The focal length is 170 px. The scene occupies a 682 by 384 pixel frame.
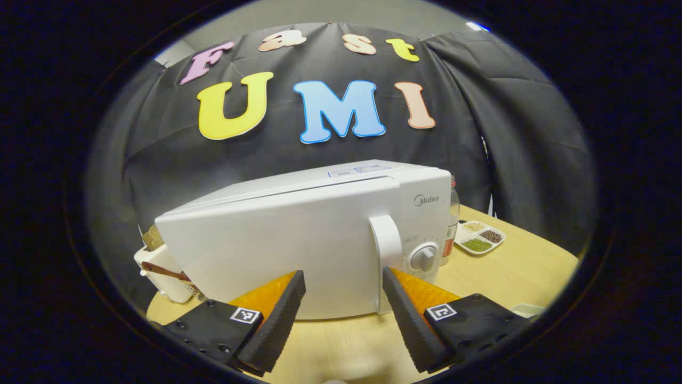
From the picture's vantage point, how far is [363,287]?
19.2 centimetres

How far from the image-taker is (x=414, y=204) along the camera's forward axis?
0.18 m

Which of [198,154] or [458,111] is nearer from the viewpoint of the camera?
[198,154]

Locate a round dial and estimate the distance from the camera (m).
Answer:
[423, 257], 0.198 m

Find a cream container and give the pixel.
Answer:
(168, 284)

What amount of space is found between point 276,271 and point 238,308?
0.356 ft

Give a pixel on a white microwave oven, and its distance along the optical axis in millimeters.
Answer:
(298, 240), 163 millimeters

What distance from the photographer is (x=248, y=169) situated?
0.56 m

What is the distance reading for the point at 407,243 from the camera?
0.636ft

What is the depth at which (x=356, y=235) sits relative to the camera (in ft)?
0.55

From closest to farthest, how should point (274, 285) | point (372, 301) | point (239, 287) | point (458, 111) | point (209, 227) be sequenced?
point (274, 285)
point (209, 227)
point (239, 287)
point (372, 301)
point (458, 111)

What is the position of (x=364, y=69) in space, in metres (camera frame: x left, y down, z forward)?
(-0.123, -0.718, 0.634)

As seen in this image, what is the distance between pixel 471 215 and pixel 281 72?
1068 millimetres

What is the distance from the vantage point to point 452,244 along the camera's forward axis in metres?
0.33

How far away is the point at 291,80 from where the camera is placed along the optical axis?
56.5cm

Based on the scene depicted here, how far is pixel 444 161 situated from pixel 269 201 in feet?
2.93

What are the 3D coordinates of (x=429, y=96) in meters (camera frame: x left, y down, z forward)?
(-0.510, -0.638, 0.728)

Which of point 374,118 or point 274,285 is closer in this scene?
point 274,285

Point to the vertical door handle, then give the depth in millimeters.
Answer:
(386, 251), 142 millimeters

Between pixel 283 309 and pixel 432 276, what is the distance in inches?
10.03

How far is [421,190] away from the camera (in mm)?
175
